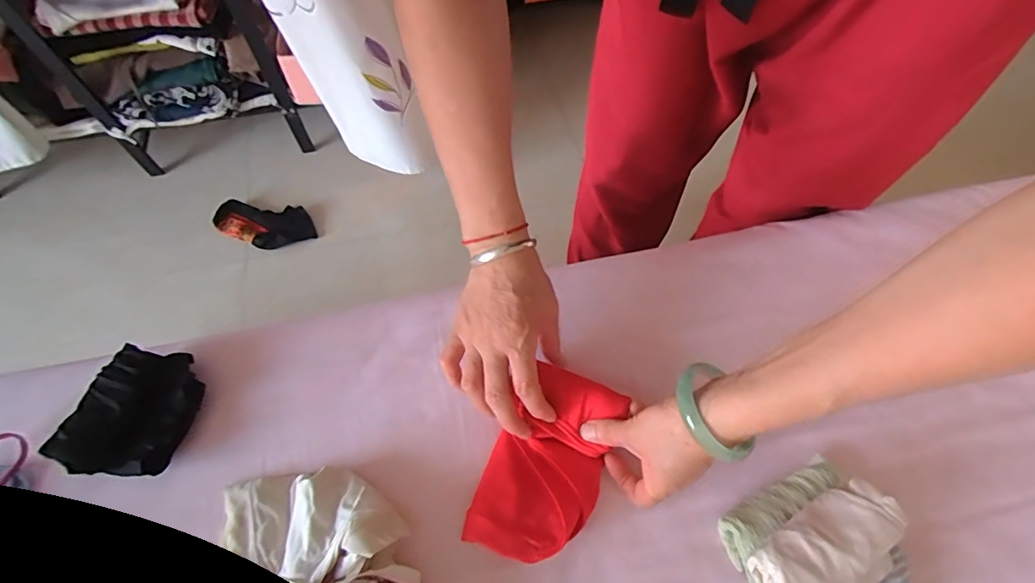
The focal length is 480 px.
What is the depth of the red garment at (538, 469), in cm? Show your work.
Endpoints: (582, 376), (509, 558)
Actual size ≈ 15.8 cm
Size in the image = √((582 − 509)² + (558 − 376)²) = 196 px
Depth = focal length × actual size ÷ size in the image = 480 × 15.8 ÷ 196 = 38.7 cm
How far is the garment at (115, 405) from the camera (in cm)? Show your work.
Endpoints: (186, 352), (91, 474)
Actual size ≈ 12.9 cm
Size in the image = √((186 − 91)² + (474 − 352)²) = 155 px
Depth = focal length × actual size ÷ size in the image = 480 × 12.9 ÷ 155 = 39.9 cm
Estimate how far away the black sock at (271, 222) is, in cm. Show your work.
Endpoints: (212, 220), (317, 231)
Actual size ≈ 22.8 cm
Size in the image = √((317 − 212)² + (231 − 220)²) = 106 px
Depth = focal length × actual size ÷ size in the image = 480 × 22.8 ÷ 106 = 103.2 cm
